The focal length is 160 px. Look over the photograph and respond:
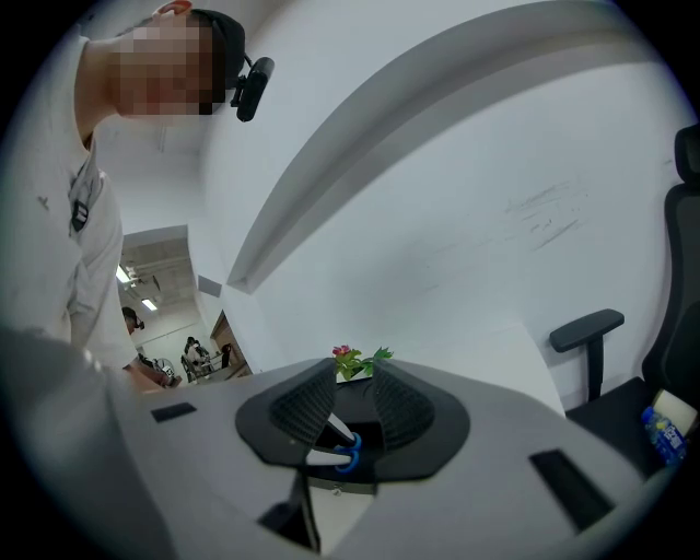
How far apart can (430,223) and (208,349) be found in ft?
19.136

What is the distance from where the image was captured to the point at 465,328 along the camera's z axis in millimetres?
407

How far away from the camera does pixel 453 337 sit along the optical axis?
0.432 metres

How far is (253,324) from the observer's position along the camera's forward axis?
3.494 ft

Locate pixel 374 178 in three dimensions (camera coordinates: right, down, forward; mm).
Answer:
(68, -295, 445)

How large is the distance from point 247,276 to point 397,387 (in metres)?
1.267

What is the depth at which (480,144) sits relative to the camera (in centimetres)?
27.2

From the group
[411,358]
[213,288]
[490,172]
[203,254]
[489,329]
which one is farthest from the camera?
[213,288]

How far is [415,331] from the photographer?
0.498 metres

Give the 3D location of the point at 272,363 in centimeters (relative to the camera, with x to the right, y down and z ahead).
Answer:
(-56.8, 61.7, 105.1)

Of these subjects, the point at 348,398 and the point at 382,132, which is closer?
the point at 348,398

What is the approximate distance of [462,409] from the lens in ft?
0.154

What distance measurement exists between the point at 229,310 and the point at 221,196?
30.93 inches

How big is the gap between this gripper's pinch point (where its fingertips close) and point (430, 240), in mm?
405

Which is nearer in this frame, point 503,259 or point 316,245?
point 503,259

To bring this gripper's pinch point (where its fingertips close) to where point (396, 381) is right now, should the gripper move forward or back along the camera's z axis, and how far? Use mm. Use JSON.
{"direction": "back", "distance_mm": 26}

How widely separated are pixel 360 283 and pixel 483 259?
1.243 feet

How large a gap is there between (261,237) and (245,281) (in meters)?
0.567

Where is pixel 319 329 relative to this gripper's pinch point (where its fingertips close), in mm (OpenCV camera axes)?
(-144, 192, 653)

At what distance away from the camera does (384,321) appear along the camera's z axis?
552mm

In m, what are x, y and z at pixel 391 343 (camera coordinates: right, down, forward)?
(0.140, 0.234, 0.558)

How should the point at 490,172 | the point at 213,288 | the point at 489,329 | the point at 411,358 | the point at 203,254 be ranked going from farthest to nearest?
the point at 213,288 → the point at 203,254 → the point at 411,358 → the point at 489,329 → the point at 490,172

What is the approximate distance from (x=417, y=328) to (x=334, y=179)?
566 millimetres

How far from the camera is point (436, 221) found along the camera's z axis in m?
0.389

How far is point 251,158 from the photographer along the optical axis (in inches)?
20.74

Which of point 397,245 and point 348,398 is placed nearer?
point 348,398

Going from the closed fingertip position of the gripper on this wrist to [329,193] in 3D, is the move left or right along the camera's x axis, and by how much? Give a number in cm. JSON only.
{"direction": "left", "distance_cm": 7.0}
